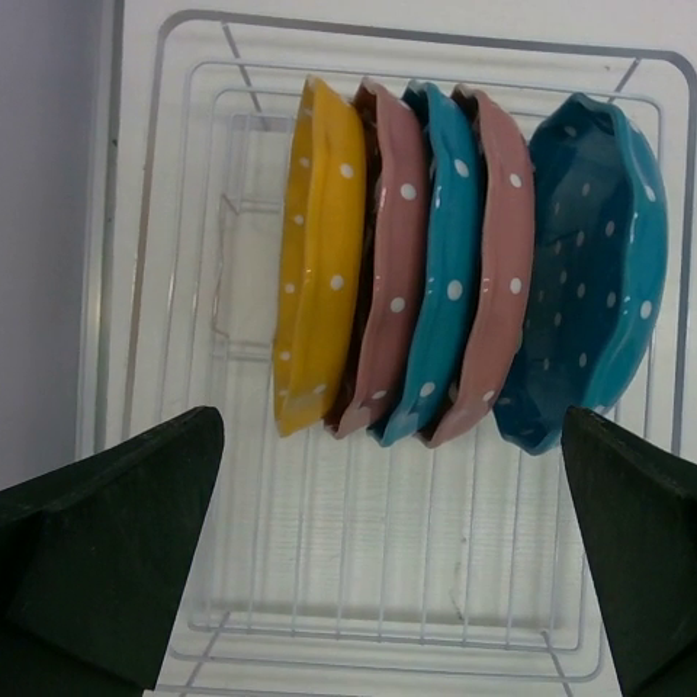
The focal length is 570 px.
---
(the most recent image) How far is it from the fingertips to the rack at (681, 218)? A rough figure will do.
36cm

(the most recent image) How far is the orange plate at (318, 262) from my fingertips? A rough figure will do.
10cm

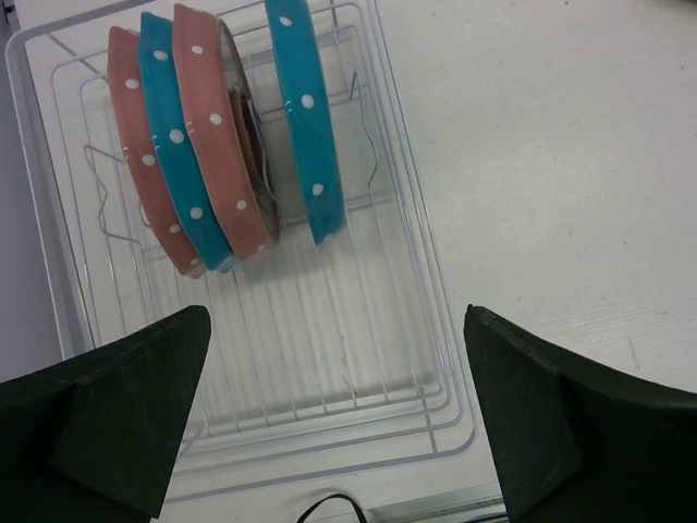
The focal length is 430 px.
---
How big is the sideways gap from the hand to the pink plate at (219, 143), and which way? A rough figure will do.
Left by 7cm

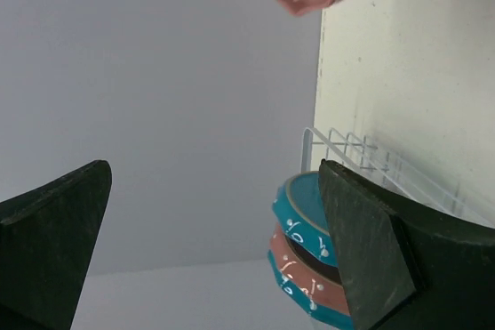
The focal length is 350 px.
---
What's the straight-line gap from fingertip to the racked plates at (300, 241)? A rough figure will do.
26cm

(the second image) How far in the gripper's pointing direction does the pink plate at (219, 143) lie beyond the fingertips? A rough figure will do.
13cm

